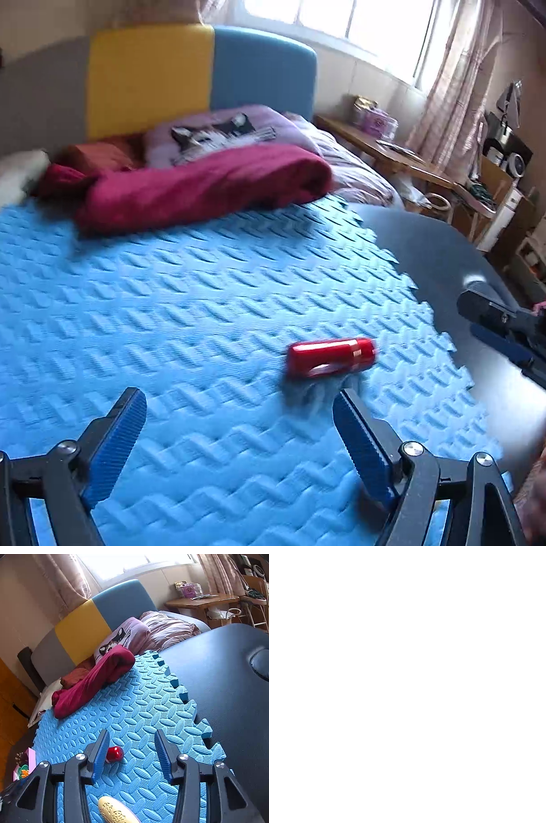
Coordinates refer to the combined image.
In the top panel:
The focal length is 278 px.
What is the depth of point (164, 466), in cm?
14.1
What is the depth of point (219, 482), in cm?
14.0
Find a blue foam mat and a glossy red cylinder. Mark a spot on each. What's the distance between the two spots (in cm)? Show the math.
Blue foam mat: at (196, 315), depth ≈ 21.3 cm
Glossy red cylinder: at (329, 356), depth ≈ 17.9 cm
Offset in the image plane ≈ 9.8 cm
Depth offset = 21.3 - 17.9 = 3.4 cm
Total distance = √(offset in the image plane² + depth offset²) = √(9.8² + 3.4²) = 10.4 cm
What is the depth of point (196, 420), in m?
0.163
